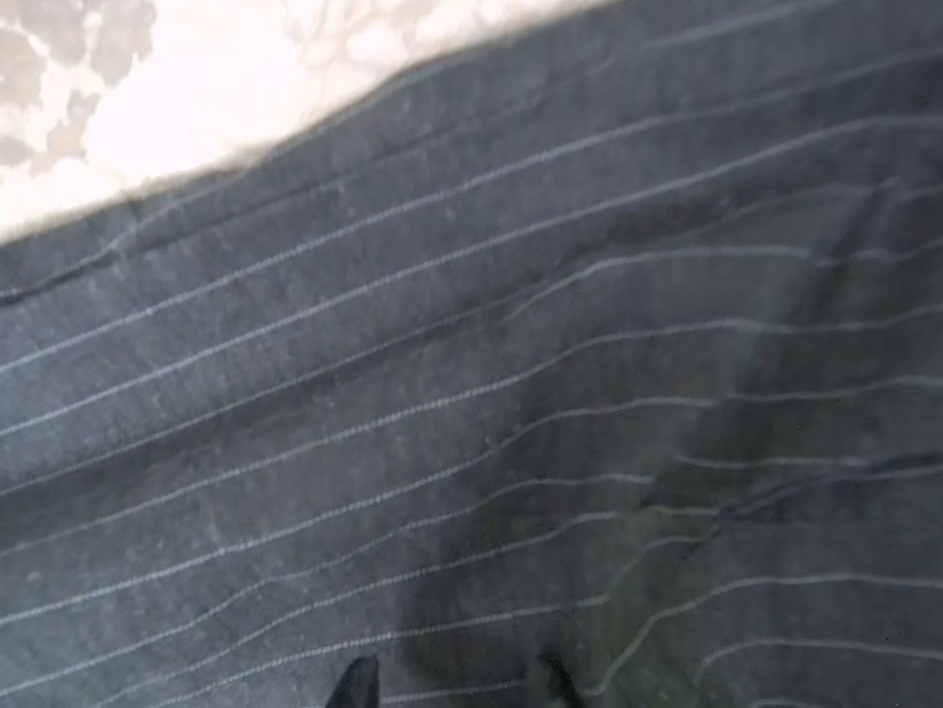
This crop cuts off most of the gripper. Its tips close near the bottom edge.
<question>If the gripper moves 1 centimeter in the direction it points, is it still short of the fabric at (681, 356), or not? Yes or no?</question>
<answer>Yes</answer>
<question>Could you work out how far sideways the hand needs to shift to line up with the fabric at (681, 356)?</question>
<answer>Right by 4.2 centimeters</answer>
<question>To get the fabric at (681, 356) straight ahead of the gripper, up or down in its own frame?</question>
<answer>Up</answer>
